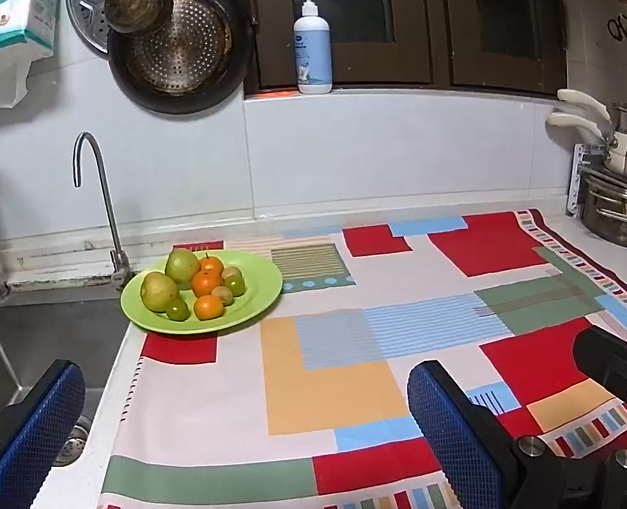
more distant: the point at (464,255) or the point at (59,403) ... point at (464,255)
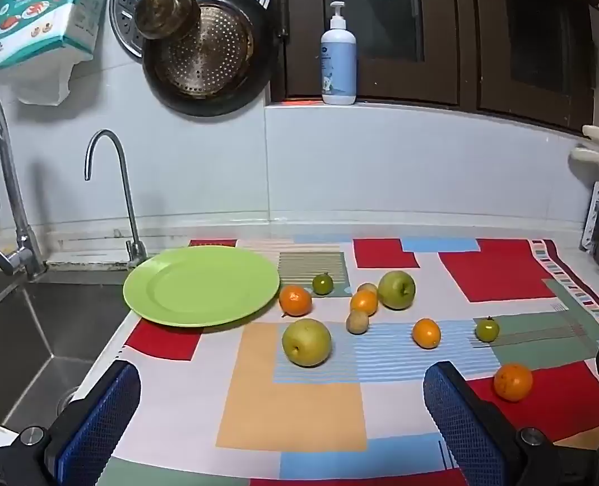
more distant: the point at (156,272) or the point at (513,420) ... point at (156,272)
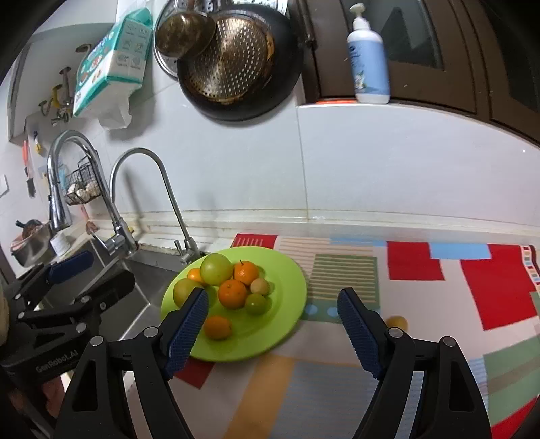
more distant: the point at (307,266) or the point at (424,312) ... point at (307,266)
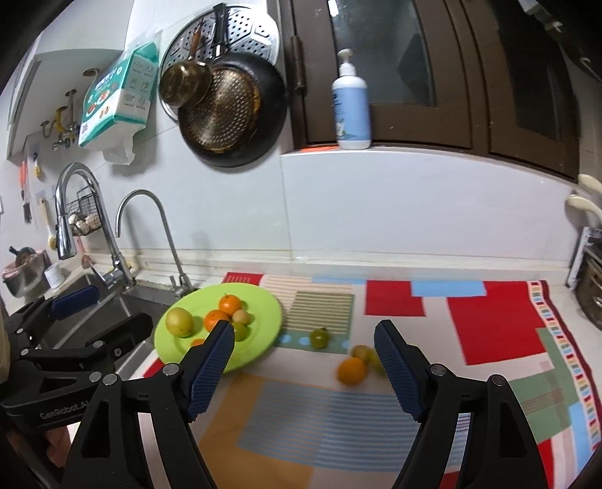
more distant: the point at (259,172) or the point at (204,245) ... point at (204,245)
